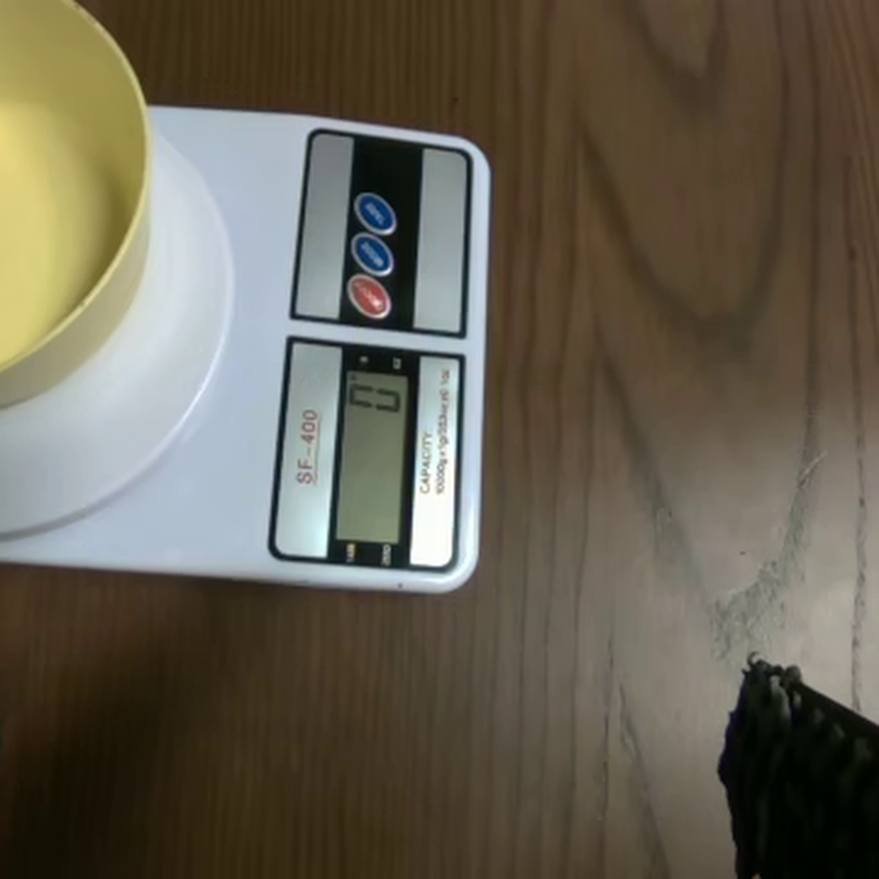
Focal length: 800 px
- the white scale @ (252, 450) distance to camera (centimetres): 24
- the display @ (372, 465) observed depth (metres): 0.24
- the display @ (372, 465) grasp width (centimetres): 2
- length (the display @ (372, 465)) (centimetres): 5
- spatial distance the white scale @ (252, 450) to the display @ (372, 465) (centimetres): 4
